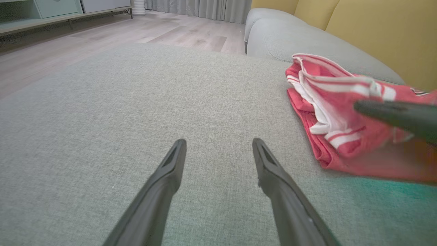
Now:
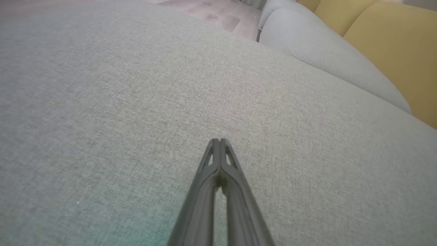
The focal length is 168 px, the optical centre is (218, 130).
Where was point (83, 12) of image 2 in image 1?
[92, 62]
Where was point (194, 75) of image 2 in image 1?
[184, 90]
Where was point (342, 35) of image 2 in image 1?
[324, 28]
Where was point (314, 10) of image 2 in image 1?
[294, 12]
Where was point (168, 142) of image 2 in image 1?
[170, 139]
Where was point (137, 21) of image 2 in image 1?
[134, 60]
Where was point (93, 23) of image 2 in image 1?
[101, 69]
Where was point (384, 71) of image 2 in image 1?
[371, 51]
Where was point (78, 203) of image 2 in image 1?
[113, 186]
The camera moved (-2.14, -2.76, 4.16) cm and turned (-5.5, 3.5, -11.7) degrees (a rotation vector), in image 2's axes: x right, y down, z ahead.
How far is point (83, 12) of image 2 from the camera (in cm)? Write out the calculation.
Same point in image 1: (92, 62)
Lens distortion: too large to triangulate
Depth by eye ≈ 22.9 cm
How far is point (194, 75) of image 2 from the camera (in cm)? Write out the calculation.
Same point in image 1: (184, 90)
Lens distortion: small
Corrected for the turn = (184, 90) rotated by (5.5, -3.5, 11.7) degrees = (183, 64)
Parallax in x = 183 - 194 = -11 px
Pixels from centre = 183 - 218 = -35 px
Depth = (focal length × move right - pixels from centre × move ahead) / parallax = (168 × (-2.14) - (-35) × 4.16) / (-11) = (-359.52 - (-145.6)) / (-11) = -213.92 / (-11) = 19.4 cm
